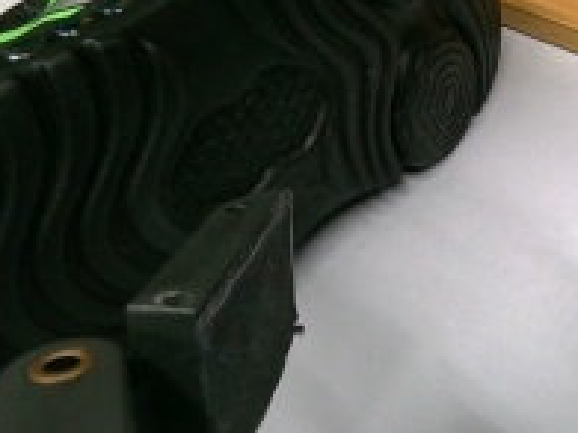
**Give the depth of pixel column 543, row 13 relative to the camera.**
approximately 8.1 inches

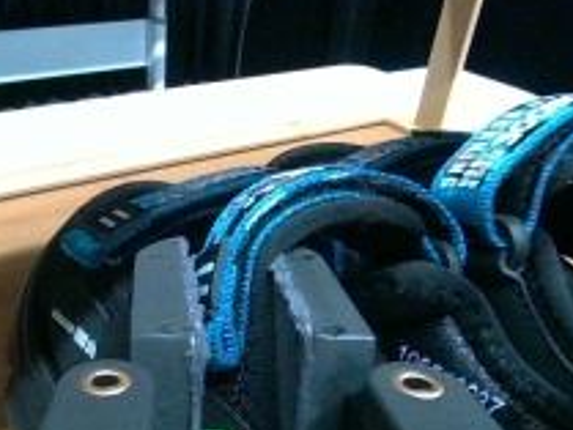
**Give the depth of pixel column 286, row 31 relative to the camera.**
approximately 71.9 inches

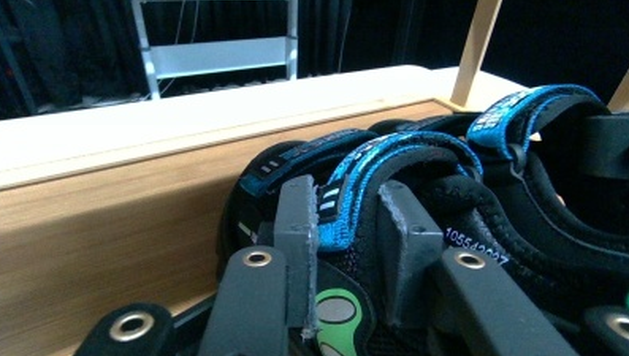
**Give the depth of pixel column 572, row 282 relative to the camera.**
approximately 3.4 inches

